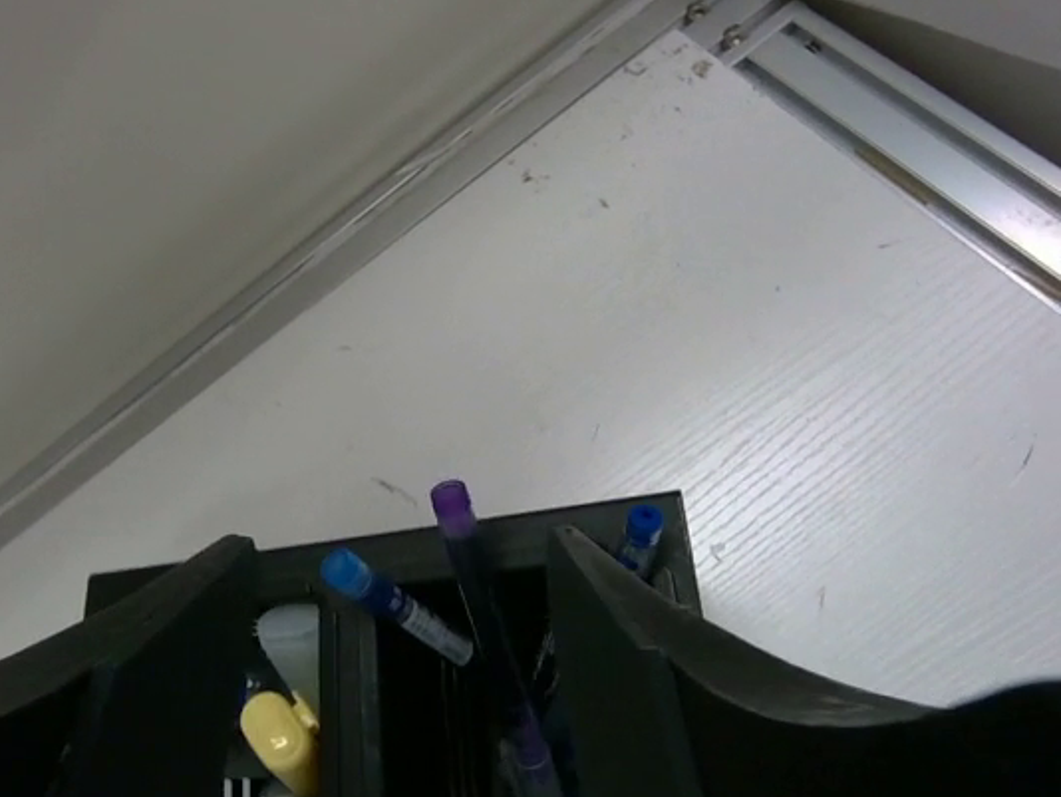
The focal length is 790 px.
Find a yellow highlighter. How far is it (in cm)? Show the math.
Position in the image: (277, 734)
Edge pixels: (266, 767), (313, 721)
Span in pixels = sqrt((313 - 266)**2 + (767 - 721)**2) = 66 px
Physical span ~ 1.7 cm
Depth = focal length * physical span / span in pixels = 790 * 1.7 / 66 = 20.3 cm
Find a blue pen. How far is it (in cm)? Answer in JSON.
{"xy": [342, 569], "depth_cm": 20.3}
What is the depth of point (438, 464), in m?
0.37
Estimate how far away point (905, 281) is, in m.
0.33
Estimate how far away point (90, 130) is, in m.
0.34
